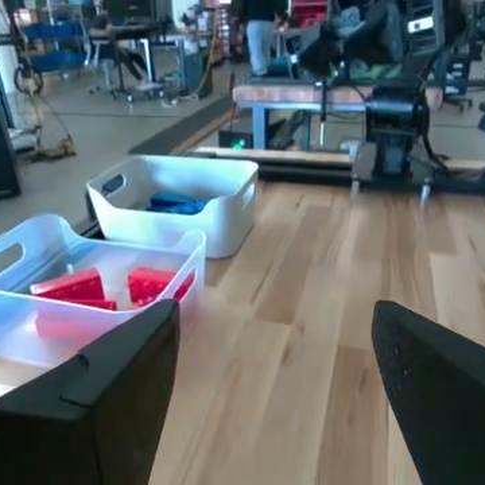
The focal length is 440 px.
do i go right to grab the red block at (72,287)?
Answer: nope
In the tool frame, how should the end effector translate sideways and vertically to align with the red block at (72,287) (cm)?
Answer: 18 to the left and 12 down
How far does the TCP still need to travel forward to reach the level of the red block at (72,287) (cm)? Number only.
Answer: 28
